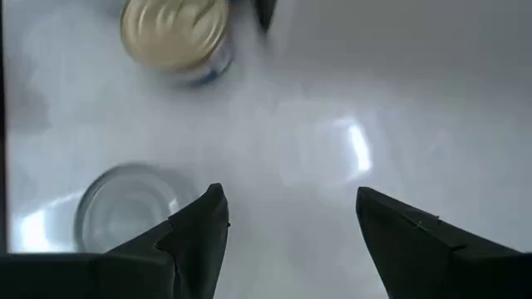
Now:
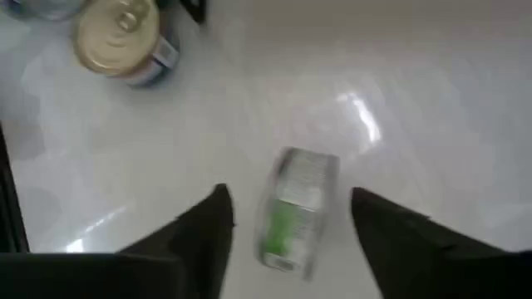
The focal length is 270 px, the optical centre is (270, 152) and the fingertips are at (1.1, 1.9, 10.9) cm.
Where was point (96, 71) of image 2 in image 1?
[137, 59]
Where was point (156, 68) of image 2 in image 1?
[205, 71]
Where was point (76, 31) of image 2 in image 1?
[124, 10]
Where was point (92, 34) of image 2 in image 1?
[142, 18]
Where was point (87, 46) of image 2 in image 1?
[133, 29]
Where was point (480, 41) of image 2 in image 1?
out of view
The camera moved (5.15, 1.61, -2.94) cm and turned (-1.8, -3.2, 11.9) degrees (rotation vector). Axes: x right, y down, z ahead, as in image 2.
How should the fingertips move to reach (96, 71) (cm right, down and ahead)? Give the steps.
In image 1: (137, 59)
Lens distortion: small
With the camera's turn undone = (137, 59) rotated by (1.8, 3.2, -11.9) degrees = (137, 80)
Shift in x = 137 − 96 = 41 px
Pixels from centre = 137 − 270 = -133 px
Depth = (focal length × move right − pixels from centre × move ahead) / shift = (270 × 5.15 − (-133) × (-2.94)) / 41 = (1390.5 − 391.02) / 41 = 999.48 / 41 = 24.4 cm
Right of the camera ≈ -15.9 cm
Down from the camera ≈ -7.4 cm
From the fingertips = (right, down, depth) − fingertips = (-15.9, -7.4, 24.4) − (1.1, 1.9, 10.9) = (-17.0, -9.3, 13.5) cm
Would closing now pinch that exact spot? no
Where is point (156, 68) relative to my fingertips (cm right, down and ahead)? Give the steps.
In image 1: (205, 71)
Lens distortion: small
With the camera's turn undone = (205, 71) rotated by (1.8, 3.2, -11.9) degrees = (204, 76)
Shift in x = 204 − 156 = 48 px
Pixels from centre = 204 − 270 = -66 px
Depth = (focal length × move right − pixels from centre × move ahead) / shift = (270 × 5.15 − (-66) × (-2.94)) / 48 = (1390.5 − 194.04) / 48 = 1196.46 / 48 = 24.9 cm
Right of the camera = (x − centre x) × depth / focal length = (156 − 270) × 24.9 / 270 = -10.5 cm
Down from the camera = (y − centre y) × depth / focal length = (68 − 152) × 24.9 / 270 = -7.7 cm
From the fingertips = (right, down, depth) − fingertips = (-10.5, -7.7, 24.9) − (1.1, 1.9, 10.9) = (-11.6, -9.6, 14.0) cm
Would closing now pinch that exact spot? no
